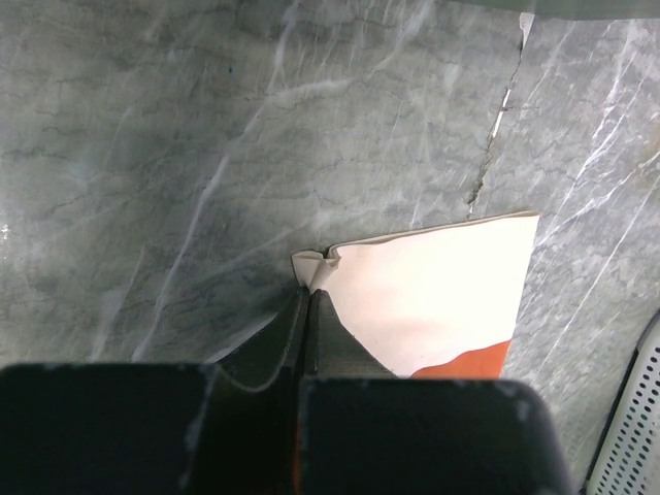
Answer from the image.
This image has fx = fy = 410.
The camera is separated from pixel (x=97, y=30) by 4 in.
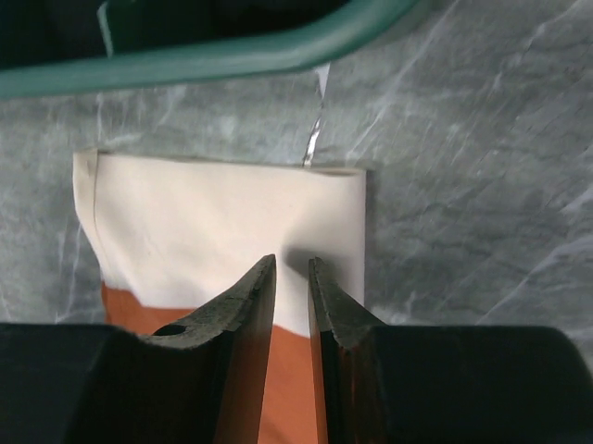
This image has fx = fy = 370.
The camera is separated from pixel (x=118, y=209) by 7 in.
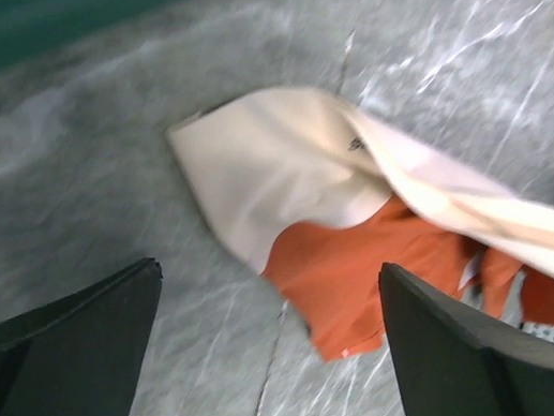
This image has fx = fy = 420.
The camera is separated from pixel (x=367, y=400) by 12 in.
